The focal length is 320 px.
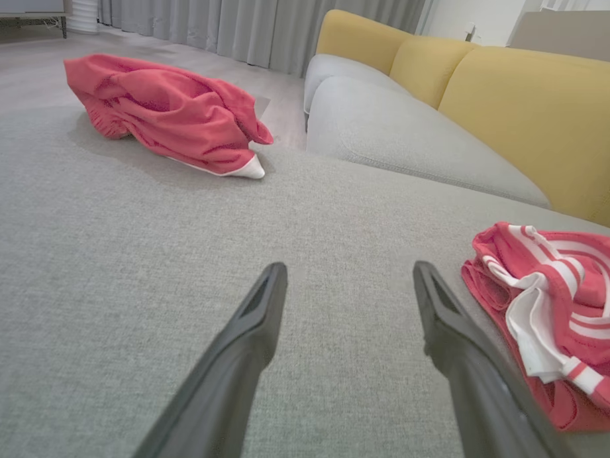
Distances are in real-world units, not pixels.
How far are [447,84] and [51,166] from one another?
1749 millimetres

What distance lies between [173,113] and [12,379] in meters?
0.209

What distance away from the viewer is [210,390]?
0.209 ft

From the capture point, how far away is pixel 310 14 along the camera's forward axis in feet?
10.764

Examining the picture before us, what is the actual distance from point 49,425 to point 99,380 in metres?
0.023

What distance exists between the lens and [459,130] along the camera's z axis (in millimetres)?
1067

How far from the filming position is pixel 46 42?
2255 mm

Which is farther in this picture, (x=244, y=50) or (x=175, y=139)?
(x=244, y=50)

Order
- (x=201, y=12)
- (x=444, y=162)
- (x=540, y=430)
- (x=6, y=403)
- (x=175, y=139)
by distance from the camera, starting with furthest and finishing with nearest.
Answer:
(x=201, y=12) > (x=444, y=162) > (x=175, y=139) > (x=6, y=403) > (x=540, y=430)

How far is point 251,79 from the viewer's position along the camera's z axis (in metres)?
2.856

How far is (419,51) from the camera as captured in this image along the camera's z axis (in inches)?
80.27

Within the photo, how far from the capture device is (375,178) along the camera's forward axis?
41.2cm

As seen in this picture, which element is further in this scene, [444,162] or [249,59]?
[249,59]

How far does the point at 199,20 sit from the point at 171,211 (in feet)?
12.486

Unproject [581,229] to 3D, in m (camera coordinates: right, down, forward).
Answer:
(0.428, -0.002, 0.445)

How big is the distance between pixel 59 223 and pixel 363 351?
0.209 meters

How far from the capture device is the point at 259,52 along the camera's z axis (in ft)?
11.340

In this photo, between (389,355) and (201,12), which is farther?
(201,12)

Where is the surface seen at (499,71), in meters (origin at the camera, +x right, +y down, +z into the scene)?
(0.720, -0.588, 1.136)

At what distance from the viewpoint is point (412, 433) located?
0.496ft

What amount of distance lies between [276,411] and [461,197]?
1.205 ft

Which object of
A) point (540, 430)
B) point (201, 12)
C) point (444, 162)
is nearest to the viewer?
point (540, 430)

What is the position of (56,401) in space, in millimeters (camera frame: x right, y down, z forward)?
(-104, 72, 140)
